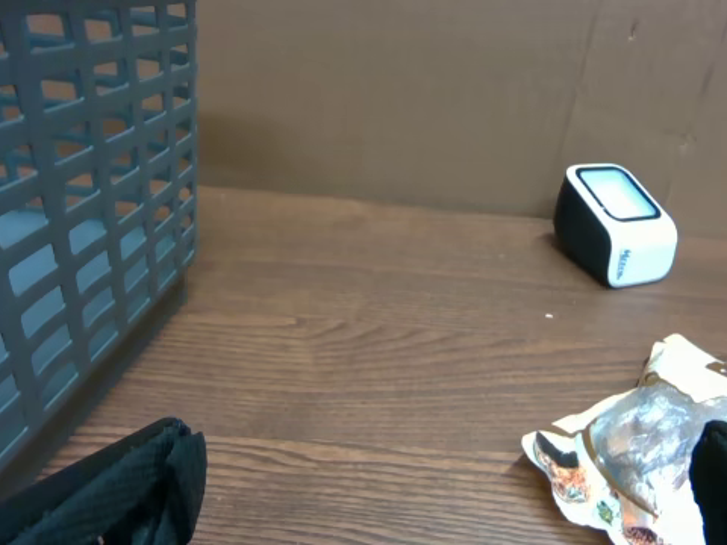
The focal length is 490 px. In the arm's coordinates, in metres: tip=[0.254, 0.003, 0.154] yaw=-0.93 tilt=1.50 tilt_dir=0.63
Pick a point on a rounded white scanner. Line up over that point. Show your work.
Rounded white scanner: pixel (614, 224)
Going straight down, the gripper lands: below the image
Error right in the image ≈ 0.191 m
Error up in the image ≈ 0.368 m
Image right, in the arm's axes = (cos(yaw), sin(yaw)) = (cos(-0.93), sin(-0.93)) = (0.598, -0.802)
Image up, in the arm's axes = (-sin(yaw), cos(yaw)) = (0.802, 0.598)
Move = error right · image right + error up · image up = 0.191 · (0.598, -0.802) + 0.368 · (0.802, 0.598) = (0.409, 0.067) m
New position = tip + move = (0.254, 0.003) + (0.409, 0.067) = (0.663, 0.070) m
Distance to move = √(0.409² + 0.067²) = 0.414 m
Already lined up (within 0.02 m)? 0.414 ≥ 0.02, so no
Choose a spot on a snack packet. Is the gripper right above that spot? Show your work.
Snack packet: pixel (614, 451)
Going straight down, the gripper lands: below the image
Error right in the image ≈ 0.126 m
Error up in the image ≈ 0.128 m
Image right, in the arm's axes = (cos(yaw), sin(yaw)) = (cos(-0.93), sin(-0.93)) = (0.598, -0.802)
Image up, in the arm's axes = (-sin(yaw), cos(yaw)) = (0.802, 0.598)
Move = error right · image right + error up · image up = 0.126 · (0.598, -0.802) + 0.128 · (0.802, 0.598) = (0.178, -0.025) m
New position = tip + move = (0.254, 0.003) + (0.178, -0.025) = (0.432, -0.022) m
Distance to move = √(0.178² + (-0.025)²) = 0.180 m
Lined up (within 0.02 m)? 0.180 ≥ 0.02, so no
